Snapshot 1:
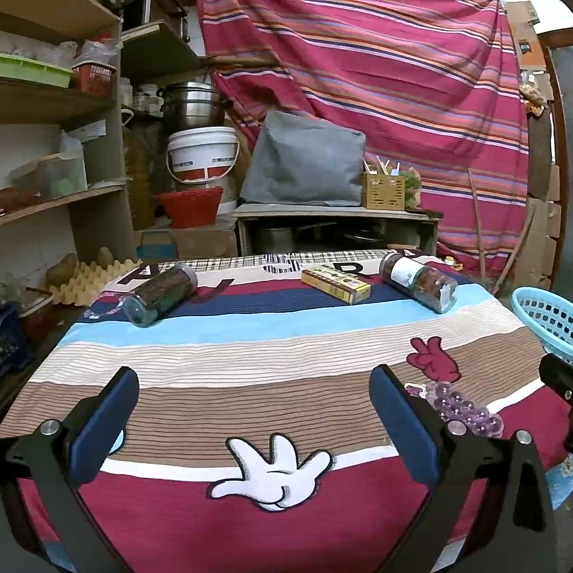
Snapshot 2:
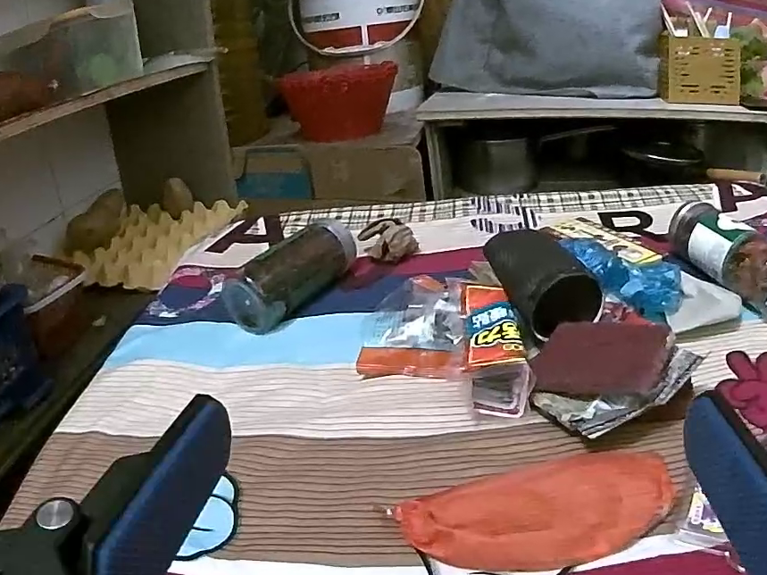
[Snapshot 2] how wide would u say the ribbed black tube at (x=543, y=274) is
5.4 cm
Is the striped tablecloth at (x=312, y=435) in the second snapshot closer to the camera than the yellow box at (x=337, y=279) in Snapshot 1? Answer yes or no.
yes
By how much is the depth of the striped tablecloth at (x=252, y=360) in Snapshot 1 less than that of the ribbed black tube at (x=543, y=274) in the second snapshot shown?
4.7 cm
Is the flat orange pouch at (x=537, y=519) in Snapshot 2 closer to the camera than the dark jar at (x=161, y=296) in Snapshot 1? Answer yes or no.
yes
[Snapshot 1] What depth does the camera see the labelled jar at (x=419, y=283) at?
39.0 cm
